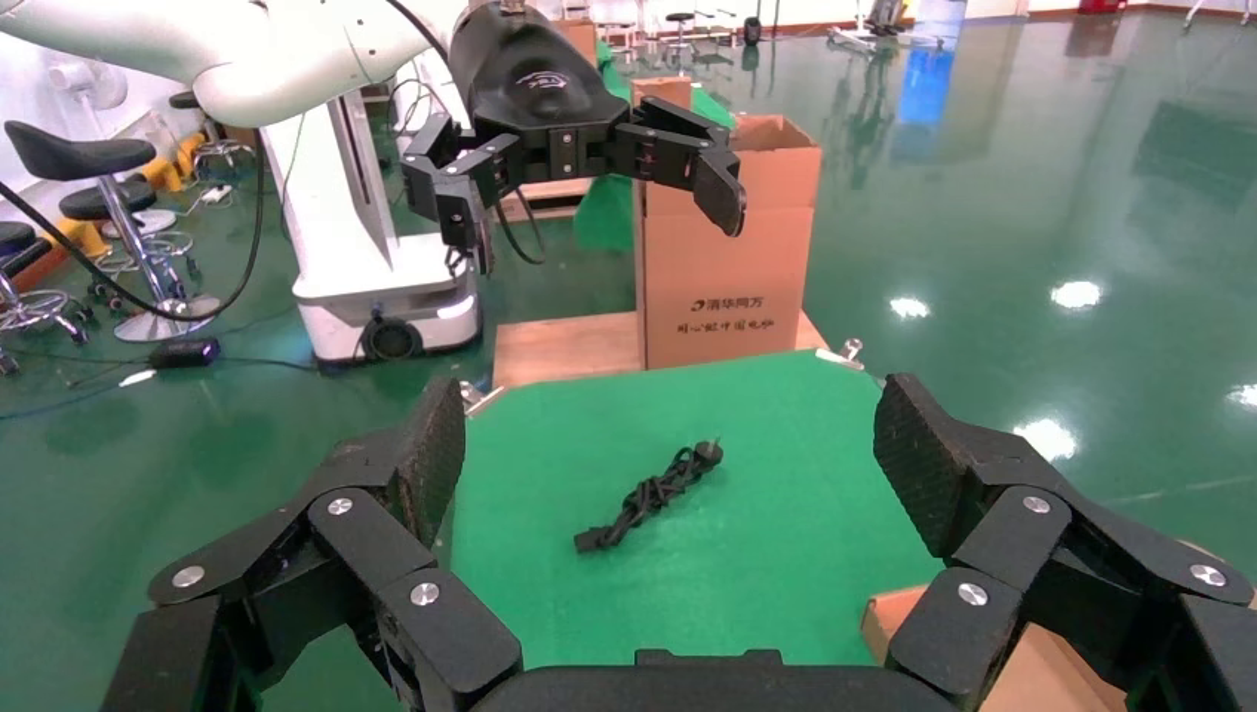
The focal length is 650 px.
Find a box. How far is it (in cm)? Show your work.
Position in the image: (718, 281)
Opposite edges: (636, 242), (808, 242)
Size in pixels = 808 - 636 = 172 px
True size ≈ 39.4 cm
Depth = focal length · true size / size in pixels = 650 · 39.4 / 172 = 148.9 cm
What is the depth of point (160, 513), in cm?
183.5
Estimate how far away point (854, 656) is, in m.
0.58
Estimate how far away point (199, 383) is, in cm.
232.7
